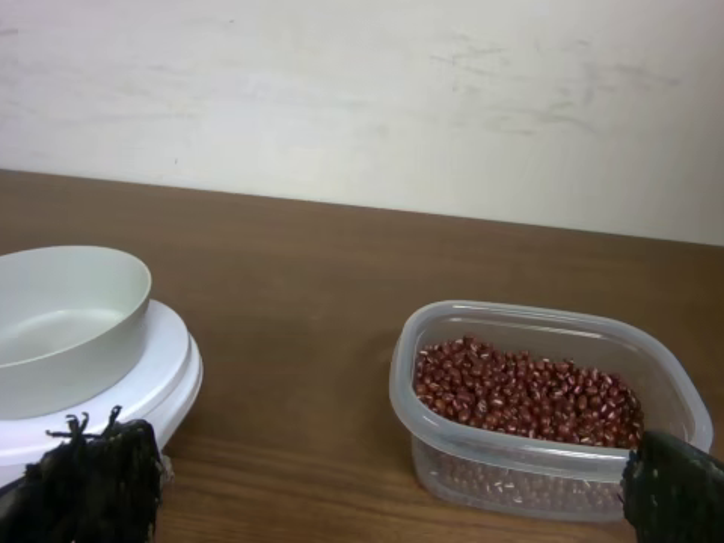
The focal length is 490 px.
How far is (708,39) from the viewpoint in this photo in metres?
0.48

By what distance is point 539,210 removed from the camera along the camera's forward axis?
0.59 m

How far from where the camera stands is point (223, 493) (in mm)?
274

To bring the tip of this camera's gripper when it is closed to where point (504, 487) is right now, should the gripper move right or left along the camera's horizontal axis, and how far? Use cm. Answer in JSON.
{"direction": "right", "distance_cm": 6.7}

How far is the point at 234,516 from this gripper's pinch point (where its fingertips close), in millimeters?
207

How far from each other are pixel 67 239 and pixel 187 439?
32.5 cm

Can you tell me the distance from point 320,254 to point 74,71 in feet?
1.27

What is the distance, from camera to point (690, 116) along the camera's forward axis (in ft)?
1.69

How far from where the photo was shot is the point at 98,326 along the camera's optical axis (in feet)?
1.08

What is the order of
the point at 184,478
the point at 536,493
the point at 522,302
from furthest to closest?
the point at 522,302 → the point at 184,478 → the point at 536,493

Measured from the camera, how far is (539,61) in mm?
516

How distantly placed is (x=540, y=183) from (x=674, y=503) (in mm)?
548

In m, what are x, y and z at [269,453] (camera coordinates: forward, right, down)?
(0.298, -0.055, 0.109)

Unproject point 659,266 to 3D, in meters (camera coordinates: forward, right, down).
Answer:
(0.523, 0.335, -0.006)

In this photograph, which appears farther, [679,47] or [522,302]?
[679,47]

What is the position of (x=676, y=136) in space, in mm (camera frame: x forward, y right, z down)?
(526, 357, -154)

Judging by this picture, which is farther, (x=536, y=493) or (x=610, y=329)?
(x=610, y=329)

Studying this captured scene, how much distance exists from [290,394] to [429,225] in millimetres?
313

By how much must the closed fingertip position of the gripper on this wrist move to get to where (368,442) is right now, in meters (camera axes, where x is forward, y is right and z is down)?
(0.212, -0.002, 0.072)

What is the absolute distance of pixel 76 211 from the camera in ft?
1.91

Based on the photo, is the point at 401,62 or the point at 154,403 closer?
the point at 154,403

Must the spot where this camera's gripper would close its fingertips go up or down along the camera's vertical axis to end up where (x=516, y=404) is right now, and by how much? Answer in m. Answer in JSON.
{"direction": "down", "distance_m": 0.040}

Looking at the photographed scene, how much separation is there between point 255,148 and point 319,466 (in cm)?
43.8

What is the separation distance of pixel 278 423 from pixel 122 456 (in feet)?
0.79

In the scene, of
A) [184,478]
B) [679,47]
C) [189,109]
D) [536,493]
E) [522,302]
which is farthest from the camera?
[189,109]

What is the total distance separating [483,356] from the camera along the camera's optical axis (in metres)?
0.30

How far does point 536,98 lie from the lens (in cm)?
53.5
